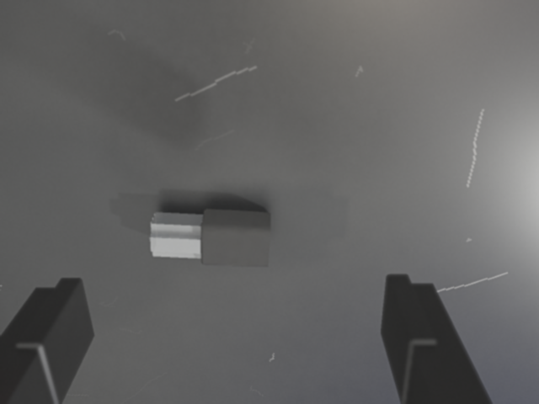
The forward distance from the fingertips along the gripper's axis to the plug at (214, 236) is 3 centimetres.
The off-center distance of the surface at (448, 253) from the gripper centerline is 7 centimetres right.
Centering the tool tip on the surface at (89, 186) calls for a sideways translation of 5 centimetres left.
The lateral and vertical move bringing the gripper in line with the surface at (529, 61) is 8 centimetres right and 5 centimetres up.
The along-axis distance from the fingertips to the surface at (448, 253) works out to 5 centimetres.
The up/down offset of the surface at (89, 186) from the tool axis, in the gripper frame, is 1 centimetre up.
Depth-wise, along the approach, the surface at (529, 61) lies in front of the fingers by 4 centimetres.
